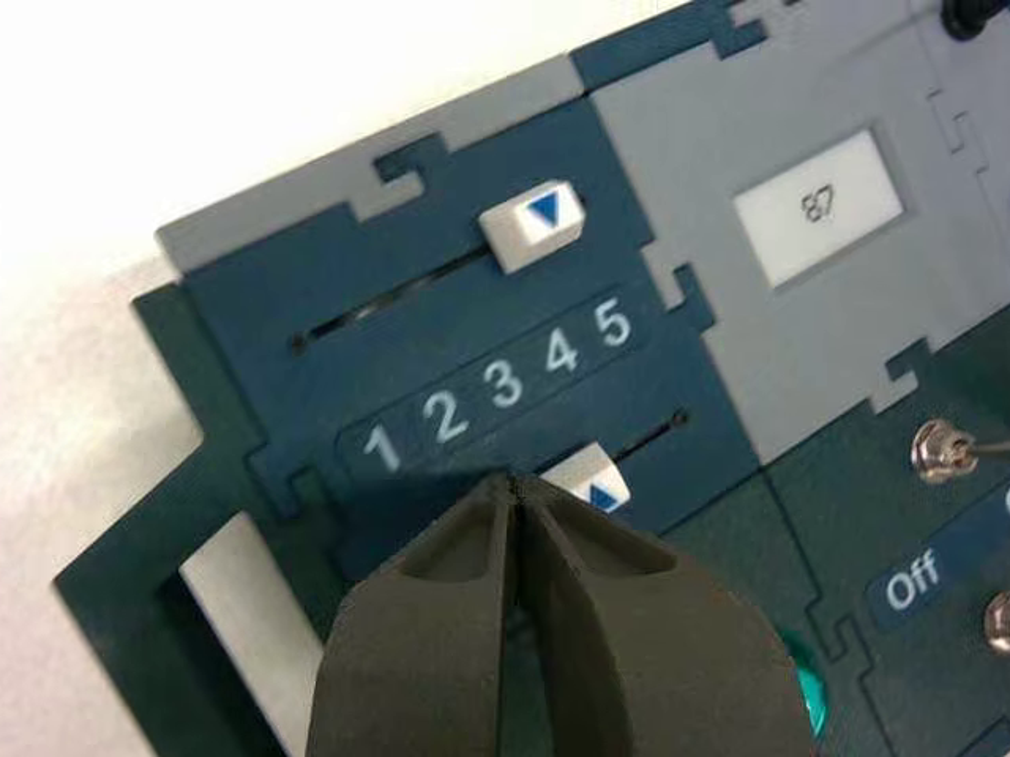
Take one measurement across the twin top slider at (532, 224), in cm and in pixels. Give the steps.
Actual size ≈ 2.0 cm
Edge pixels: (491, 246), (580, 201)
Apparent size = √((580 - 491)² + (246 - 201)²) = 100 px
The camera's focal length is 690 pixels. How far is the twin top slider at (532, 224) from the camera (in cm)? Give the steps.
Depth = focal length · actual size / apparent size = 690 · 2.0 / 100 = 13.8 cm
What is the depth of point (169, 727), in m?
0.133
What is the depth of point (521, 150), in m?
0.153
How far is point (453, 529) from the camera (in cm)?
10.6
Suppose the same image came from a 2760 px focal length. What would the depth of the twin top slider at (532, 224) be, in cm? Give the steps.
Depth = focal length · actual size / apparent size = 2760 · 2.0 / 100 = 55.2 cm
